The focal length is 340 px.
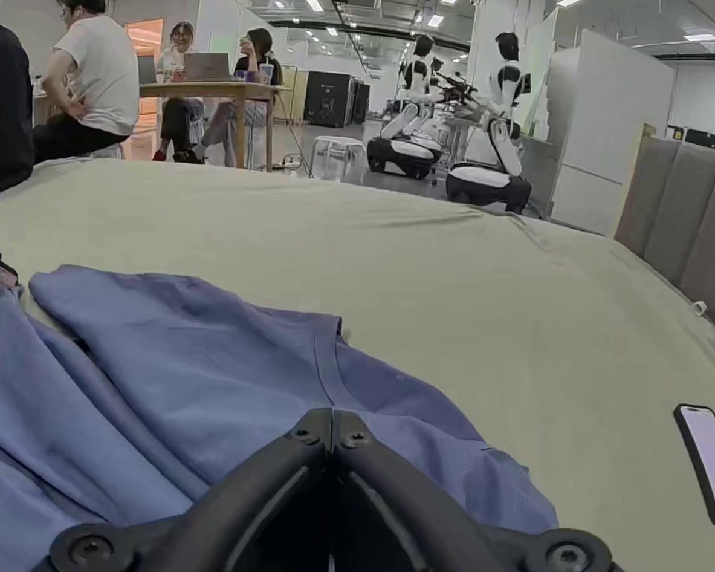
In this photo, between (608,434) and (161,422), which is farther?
(608,434)

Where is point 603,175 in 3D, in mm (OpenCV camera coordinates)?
(2107, -888, 2343)

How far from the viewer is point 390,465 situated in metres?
0.080

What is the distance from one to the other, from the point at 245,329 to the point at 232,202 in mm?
412

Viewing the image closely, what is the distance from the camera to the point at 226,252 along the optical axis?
0.445 m

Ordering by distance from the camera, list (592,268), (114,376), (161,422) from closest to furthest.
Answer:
1. (161,422)
2. (114,376)
3. (592,268)

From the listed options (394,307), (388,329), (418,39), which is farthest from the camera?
(418,39)

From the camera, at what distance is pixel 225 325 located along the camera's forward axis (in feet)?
0.972

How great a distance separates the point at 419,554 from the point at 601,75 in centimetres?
323.9

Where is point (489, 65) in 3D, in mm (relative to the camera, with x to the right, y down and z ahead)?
(2138, -3412, 4403)

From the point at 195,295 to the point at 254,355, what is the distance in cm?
9.8

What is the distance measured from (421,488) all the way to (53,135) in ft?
5.704

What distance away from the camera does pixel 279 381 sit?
0.254 meters

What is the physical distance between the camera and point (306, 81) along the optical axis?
657.3cm

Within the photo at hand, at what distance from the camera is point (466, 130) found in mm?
3318

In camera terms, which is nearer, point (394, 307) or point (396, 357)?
point (396, 357)

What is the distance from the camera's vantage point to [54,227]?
1.382 feet

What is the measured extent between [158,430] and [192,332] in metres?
0.107

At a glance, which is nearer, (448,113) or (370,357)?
(370,357)

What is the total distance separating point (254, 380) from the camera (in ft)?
0.816

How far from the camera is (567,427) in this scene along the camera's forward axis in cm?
25.6

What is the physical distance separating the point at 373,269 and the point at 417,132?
11.894ft

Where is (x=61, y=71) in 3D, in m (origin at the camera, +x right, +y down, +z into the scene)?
(-1.190, -0.846, 0.844)
